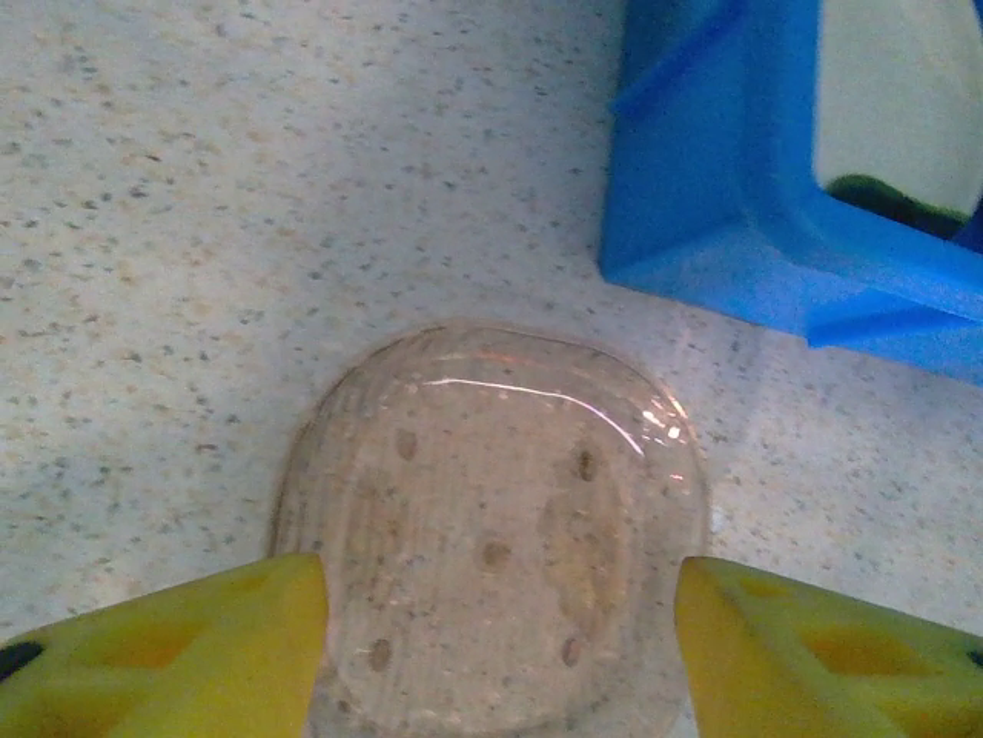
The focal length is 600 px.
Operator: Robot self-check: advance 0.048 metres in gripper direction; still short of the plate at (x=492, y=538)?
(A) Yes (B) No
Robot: A
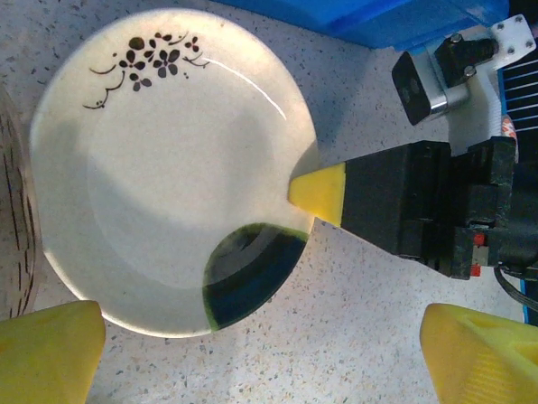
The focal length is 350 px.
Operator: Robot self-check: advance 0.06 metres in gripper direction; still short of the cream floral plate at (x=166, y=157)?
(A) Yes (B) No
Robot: A
